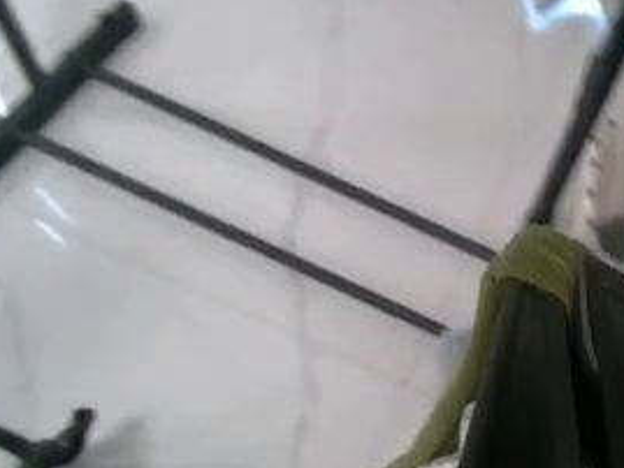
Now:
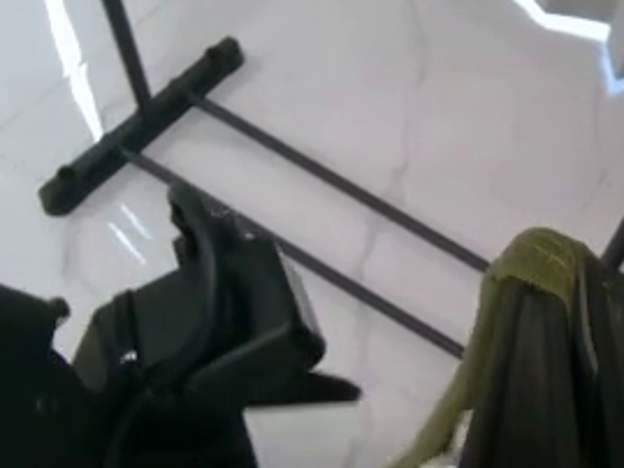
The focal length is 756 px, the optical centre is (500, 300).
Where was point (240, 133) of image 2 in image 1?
[145, 104]
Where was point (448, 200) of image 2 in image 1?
[375, 156]
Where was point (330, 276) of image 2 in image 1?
[262, 249]
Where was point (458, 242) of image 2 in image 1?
[390, 200]
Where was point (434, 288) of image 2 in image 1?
[371, 250]
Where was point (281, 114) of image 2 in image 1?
[189, 80]
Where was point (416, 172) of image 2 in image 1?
[338, 130]
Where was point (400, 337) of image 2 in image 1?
[337, 303]
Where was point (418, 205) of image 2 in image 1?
[344, 164]
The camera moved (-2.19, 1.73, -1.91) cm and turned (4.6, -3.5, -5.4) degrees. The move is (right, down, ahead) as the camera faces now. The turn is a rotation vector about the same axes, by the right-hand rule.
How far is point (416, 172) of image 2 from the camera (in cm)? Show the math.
In image 1: (338, 130)
Lens distortion: small
With the camera's turn undone = (338, 130) rotated by (-4.6, 3.5, 5.4) degrees = (401, 182)
Parallax in x = 401 − 416 = -15 px
Pixels from centre = 401 − 500 = -99 px
Depth = (focal length × move right − pixels from centre × move ahead) ÷ parallax = (756 × (-2.19) − (-99) × (-1.91)) ÷ (-15) = (-1655.64 − 189.09) ÷ (-15) = -1844.73 ÷ (-15) = 123.0 cm
